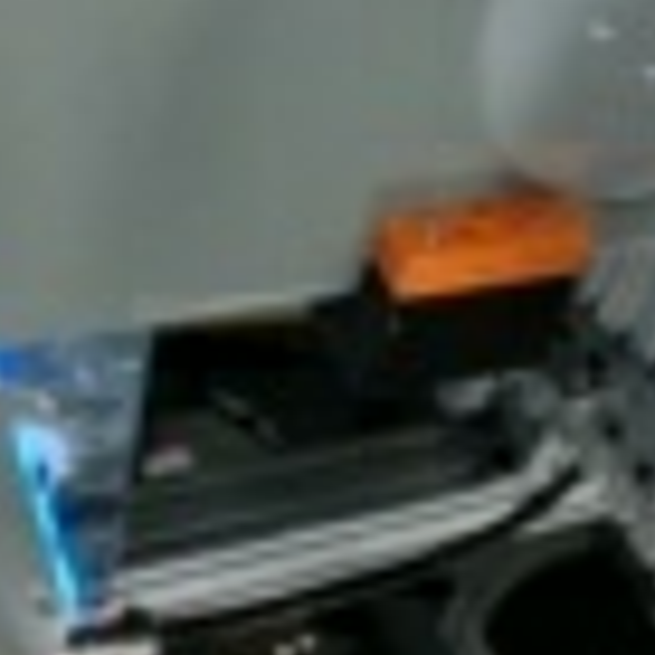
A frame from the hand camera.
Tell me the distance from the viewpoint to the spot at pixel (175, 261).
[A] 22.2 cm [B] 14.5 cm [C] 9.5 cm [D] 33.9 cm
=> D
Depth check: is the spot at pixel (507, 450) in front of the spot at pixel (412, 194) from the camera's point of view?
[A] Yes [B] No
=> B
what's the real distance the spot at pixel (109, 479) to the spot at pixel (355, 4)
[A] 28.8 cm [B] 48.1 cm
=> A
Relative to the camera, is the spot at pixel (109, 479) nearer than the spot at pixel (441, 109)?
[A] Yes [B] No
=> B
